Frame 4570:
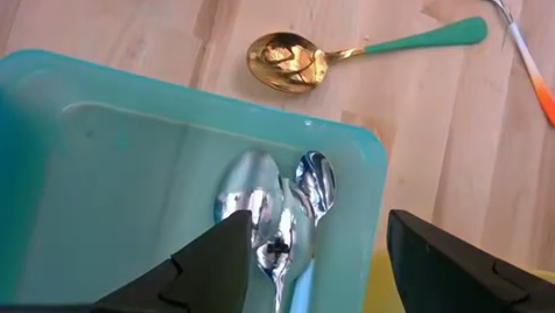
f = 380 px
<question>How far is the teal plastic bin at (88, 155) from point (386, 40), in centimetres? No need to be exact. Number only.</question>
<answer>22</answer>
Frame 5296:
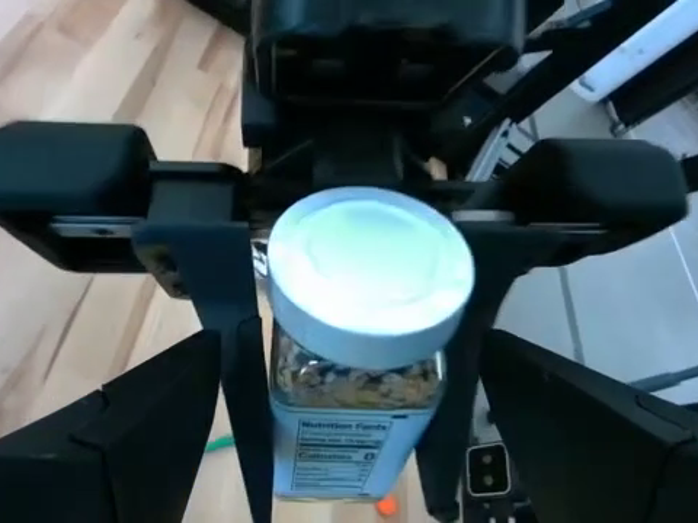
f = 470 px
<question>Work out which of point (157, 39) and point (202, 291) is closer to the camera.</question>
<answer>point (202, 291)</answer>
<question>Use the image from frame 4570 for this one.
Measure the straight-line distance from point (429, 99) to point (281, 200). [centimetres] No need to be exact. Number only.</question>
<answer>14</answer>
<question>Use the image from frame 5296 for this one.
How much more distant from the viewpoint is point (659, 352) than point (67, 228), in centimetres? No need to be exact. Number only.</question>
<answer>267</answer>
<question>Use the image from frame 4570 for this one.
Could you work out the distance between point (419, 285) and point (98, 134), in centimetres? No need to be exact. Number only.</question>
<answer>20</answer>
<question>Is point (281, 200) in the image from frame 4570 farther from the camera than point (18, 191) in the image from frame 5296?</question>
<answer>yes</answer>
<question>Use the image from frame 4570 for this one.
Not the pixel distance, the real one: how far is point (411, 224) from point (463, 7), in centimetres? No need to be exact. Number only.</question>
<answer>27</answer>
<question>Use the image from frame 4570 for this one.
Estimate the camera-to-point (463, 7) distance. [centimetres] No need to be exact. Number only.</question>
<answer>29</answer>
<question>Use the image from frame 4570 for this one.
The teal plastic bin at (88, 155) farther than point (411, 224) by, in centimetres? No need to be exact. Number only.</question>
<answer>13</answer>
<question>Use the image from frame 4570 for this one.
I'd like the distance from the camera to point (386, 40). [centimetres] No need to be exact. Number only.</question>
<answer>28</answer>
